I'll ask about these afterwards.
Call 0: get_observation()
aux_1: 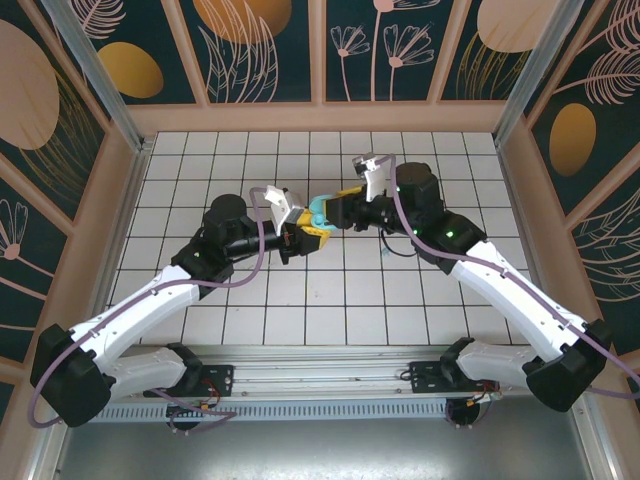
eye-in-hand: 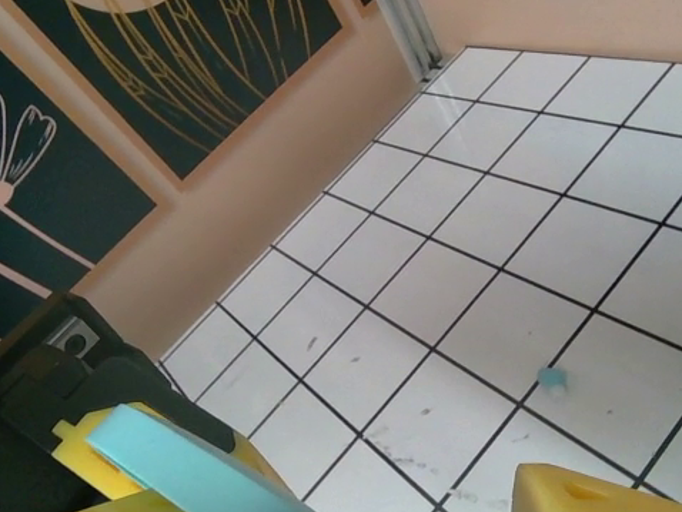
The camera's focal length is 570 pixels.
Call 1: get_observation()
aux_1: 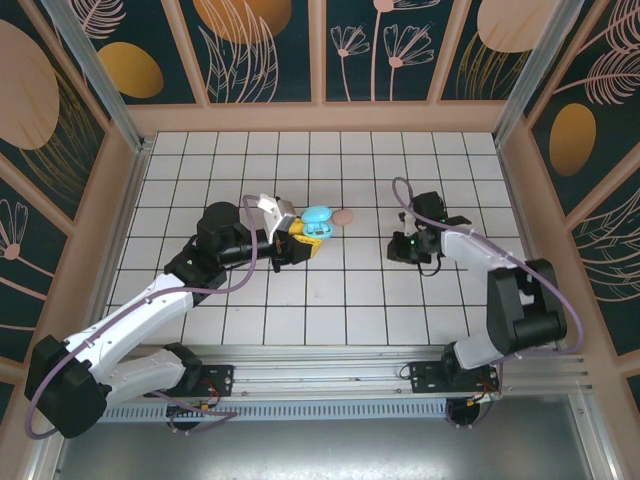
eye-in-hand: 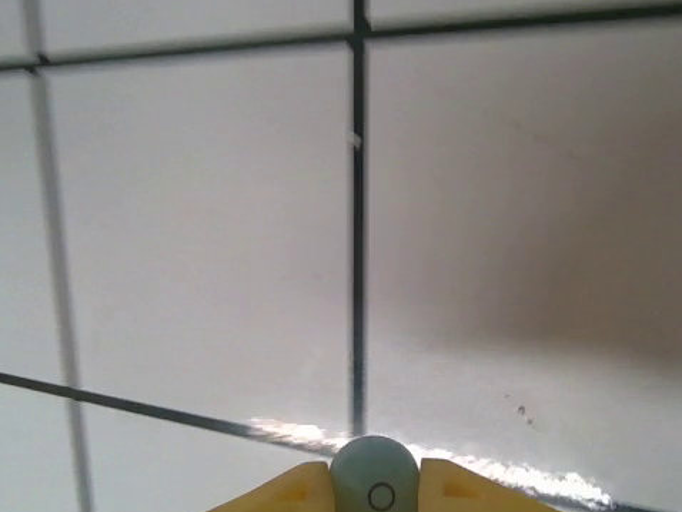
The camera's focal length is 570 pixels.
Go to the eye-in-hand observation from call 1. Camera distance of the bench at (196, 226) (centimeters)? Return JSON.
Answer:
{"estimate_cm": 15.1}
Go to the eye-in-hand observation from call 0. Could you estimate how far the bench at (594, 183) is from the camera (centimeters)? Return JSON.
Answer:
{"estimate_cm": 53.5}
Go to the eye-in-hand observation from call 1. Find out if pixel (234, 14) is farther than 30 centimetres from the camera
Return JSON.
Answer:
{"estimate": false}
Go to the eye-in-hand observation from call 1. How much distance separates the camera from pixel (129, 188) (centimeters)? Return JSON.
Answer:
{"estimate_cm": 15.9}
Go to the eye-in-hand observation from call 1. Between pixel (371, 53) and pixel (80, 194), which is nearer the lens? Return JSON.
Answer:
{"estimate": "pixel (371, 53)"}
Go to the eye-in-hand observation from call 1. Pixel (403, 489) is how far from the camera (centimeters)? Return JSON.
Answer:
{"estimate_cm": 8.0}
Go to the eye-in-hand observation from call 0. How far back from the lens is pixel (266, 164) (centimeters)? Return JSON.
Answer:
{"estimate_cm": 78.6}
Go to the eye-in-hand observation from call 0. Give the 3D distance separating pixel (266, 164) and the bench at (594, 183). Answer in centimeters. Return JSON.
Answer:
{"estimate_cm": 43.1}
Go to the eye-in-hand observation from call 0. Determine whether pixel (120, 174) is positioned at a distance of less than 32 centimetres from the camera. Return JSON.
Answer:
{"estimate": false}
